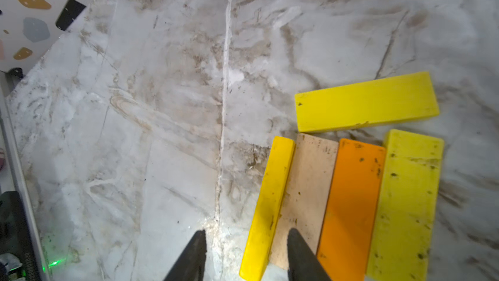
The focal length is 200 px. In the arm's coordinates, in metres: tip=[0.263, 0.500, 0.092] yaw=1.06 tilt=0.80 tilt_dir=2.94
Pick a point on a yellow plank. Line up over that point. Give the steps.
Yellow plank: pixel (265, 216)
Going straight down, the gripper lands at: (266, 227)
Error right in the image ≈ -0.001 m
Error up in the image ≈ 0.006 m
Image right, in the arm's axes = (cos(yaw), sin(yaw)) = (cos(1.06), sin(1.06)) = (0.489, 0.872)
Image up, in the arm's axes = (-sin(yaw), cos(yaw)) = (-0.872, 0.489)
Move = error right × image right + error up × image up = -0.001 × (0.489, 0.872) + 0.006 × (-0.872, 0.489) = (-0.006, 0.002) m
New position = tip + move = (0.263, 0.500) + (-0.006, 0.002) = (0.257, 0.502) m
Length of the move = √((-0.006)² + 0.002²) = 0.006 m
Already lined up (within 0.02 m)? 0.006 < 0.02, so yes
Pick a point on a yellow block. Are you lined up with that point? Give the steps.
Yellow block: pixel (398, 258)
Going straight down, the gripper lands at: (266, 227)
Error right in the image ≈ 0.078 m
Error up in the image ≈ -0.014 m
Image right, in the arm's axes = (cos(yaw), sin(yaw)) = (cos(1.06), sin(1.06)) = (0.489, 0.872)
Image up, in the arm's axes = (-sin(yaw), cos(yaw)) = (-0.872, 0.489)
Move = error right × image right + error up × image up = 0.078 × (0.489, 0.872) + (-0.014) × (-0.872, 0.489) = (0.050, 0.061) m
New position = tip + move = (0.263, 0.500) + (0.050, 0.061) = (0.313, 0.561) m
Length of the move = √(0.050² + 0.061²) = 0.079 m
Lined up (within 0.02 m)? 0.079 ≥ 0.02, so no
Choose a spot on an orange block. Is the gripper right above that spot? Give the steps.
Orange block: pixel (343, 248)
Going straight down, the gripper lands at: (266, 227)
Error right in the image ≈ 0.048 m
Error up in the image ≈ -0.012 m
Image right, in the arm's axes = (cos(yaw), sin(yaw)) = (cos(1.06), sin(1.06)) = (0.489, 0.872)
Image up, in the arm's axes = (-sin(yaw), cos(yaw)) = (-0.872, 0.489)
Move = error right × image right + error up × image up = 0.048 × (0.489, 0.872) + (-0.012) × (-0.872, 0.489) = (0.034, 0.036) m
New position = tip + move = (0.263, 0.500) + (0.034, 0.036) = (0.297, 0.536) m
Length of the move = √(0.034² + 0.036²) = 0.050 m
Lined up (within 0.02 m)? 0.050 ≥ 0.02, so no
